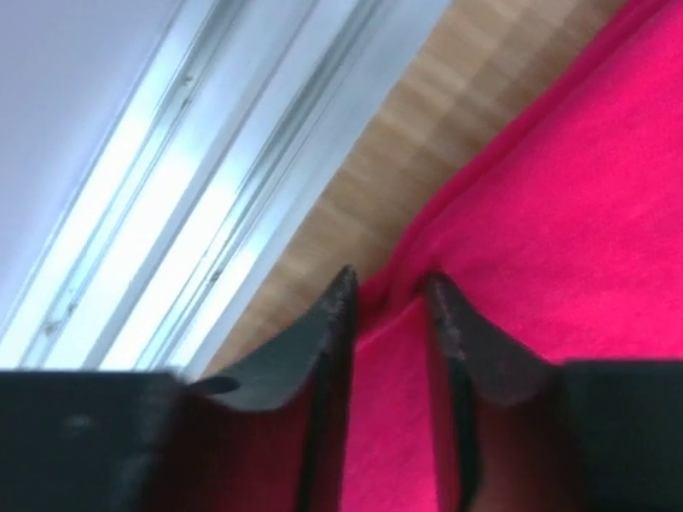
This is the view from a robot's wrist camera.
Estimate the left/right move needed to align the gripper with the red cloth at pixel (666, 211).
right: 7.8 centimeters

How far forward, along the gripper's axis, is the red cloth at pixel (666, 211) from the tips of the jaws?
2.1 centimeters

